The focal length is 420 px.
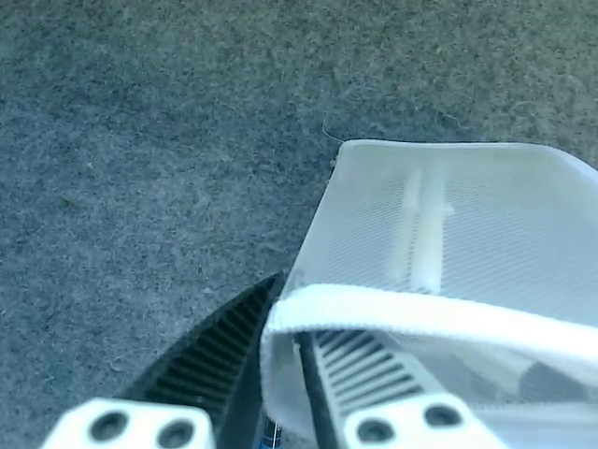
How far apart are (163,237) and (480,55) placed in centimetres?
23.6

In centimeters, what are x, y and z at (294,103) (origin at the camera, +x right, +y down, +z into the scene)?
(-0.2, -7.6, 27.1)

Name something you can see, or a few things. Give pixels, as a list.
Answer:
- pouch (448, 235)

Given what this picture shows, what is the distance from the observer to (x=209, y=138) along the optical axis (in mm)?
268

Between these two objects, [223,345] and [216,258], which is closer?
[223,345]

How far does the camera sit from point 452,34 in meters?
0.278

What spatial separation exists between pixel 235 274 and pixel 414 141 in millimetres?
142

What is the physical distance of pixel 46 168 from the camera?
10.40 inches

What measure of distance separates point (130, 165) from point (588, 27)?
12.41 inches

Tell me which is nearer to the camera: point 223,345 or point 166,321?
point 223,345

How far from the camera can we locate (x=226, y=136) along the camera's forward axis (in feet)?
0.882

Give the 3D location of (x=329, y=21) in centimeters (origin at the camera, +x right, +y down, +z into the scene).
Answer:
(2.0, -13.0, 27.5)

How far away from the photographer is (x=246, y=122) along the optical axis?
0.270 metres

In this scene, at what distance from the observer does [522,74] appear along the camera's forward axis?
278 millimetres

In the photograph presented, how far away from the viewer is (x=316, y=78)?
0.273 metres

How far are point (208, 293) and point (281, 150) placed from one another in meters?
0.101

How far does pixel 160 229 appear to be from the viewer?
26.5 centimetres
